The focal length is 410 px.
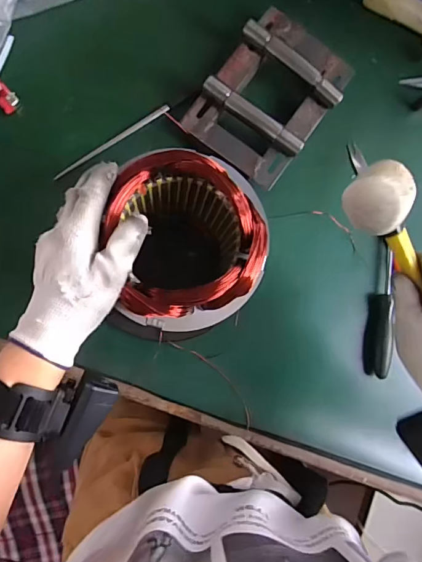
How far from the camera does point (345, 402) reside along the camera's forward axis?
1.711 feet

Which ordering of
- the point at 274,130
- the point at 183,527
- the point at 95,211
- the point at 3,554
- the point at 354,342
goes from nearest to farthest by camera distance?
the point at 183,527 → the point at 95,211 → the point at 274,130 → the point at 354,342 → the point at 3,554

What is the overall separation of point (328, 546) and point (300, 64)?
487mm

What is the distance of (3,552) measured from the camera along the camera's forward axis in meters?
0.701

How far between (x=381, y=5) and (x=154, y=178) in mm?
442

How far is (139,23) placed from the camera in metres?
0.533

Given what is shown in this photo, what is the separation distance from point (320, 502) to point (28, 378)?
0.301 m

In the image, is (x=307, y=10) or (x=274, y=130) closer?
(x=274, y=130)

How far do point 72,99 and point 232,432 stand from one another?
461 mm

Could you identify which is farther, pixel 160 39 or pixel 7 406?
pixel 160 39

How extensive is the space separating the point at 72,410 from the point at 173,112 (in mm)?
363

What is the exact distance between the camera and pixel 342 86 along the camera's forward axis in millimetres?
522

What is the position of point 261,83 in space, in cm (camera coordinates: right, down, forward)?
(6.5, -25.5, 53.3)

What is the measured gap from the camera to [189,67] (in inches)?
21.33

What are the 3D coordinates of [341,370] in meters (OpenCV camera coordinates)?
(0.167, 0.115, 0.529)

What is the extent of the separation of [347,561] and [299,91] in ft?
1.578

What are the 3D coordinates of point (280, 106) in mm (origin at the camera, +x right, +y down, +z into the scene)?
(87, -220, 518)

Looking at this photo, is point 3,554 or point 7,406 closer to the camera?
point 7,406

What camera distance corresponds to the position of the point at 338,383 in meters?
0.528

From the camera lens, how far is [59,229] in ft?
0.979

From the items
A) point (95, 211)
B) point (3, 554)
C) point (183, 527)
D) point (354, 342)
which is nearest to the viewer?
point (183, 527)

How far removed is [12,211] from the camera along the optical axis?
0.502 meters

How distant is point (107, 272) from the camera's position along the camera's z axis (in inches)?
11.39
